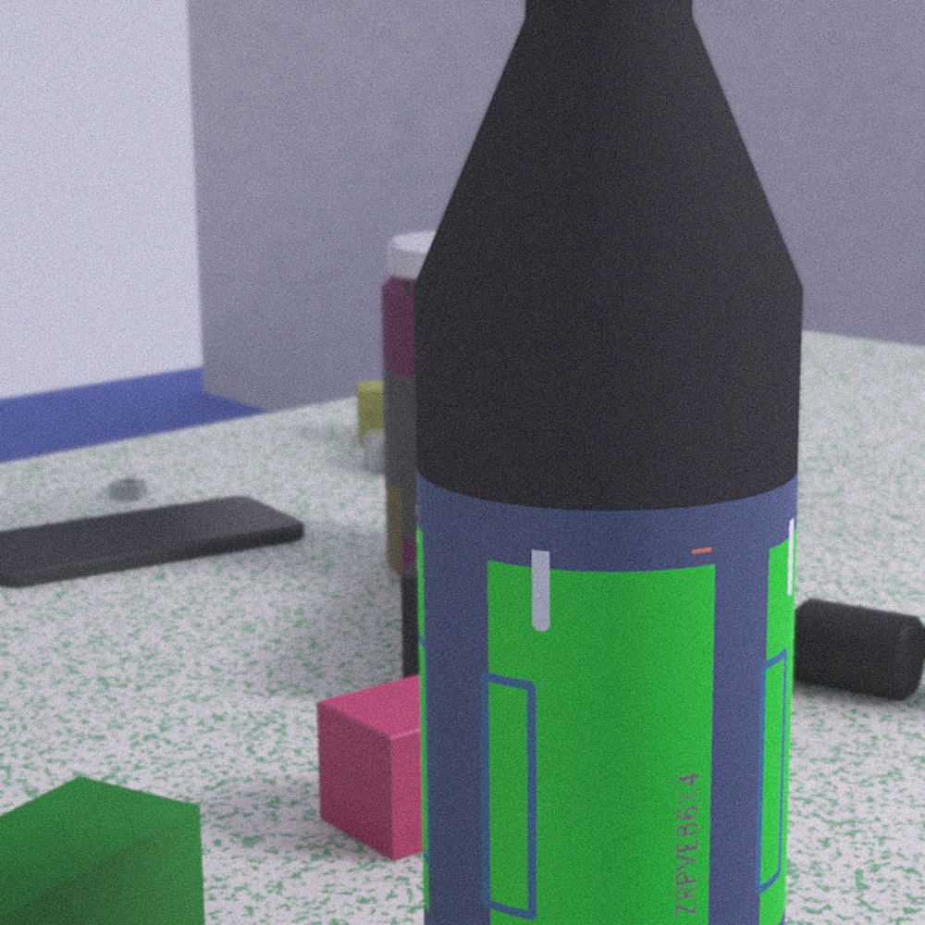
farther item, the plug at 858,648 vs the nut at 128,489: The nut
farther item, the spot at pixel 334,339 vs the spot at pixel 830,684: The spot at pixel 334,339
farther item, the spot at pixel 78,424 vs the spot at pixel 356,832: The spot at pixel 78,424
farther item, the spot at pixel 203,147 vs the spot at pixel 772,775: The spot at pixel 203,147
